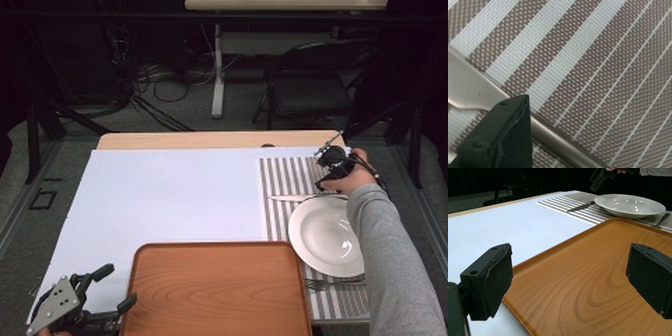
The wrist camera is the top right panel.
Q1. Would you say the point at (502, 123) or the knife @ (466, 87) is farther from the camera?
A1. knife @ (466, 87)

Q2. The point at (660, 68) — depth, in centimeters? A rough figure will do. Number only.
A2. 17

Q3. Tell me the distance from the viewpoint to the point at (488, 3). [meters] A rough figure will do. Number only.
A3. 0.16

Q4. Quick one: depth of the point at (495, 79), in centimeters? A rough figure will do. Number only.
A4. 16

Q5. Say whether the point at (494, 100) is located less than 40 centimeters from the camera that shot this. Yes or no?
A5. yes

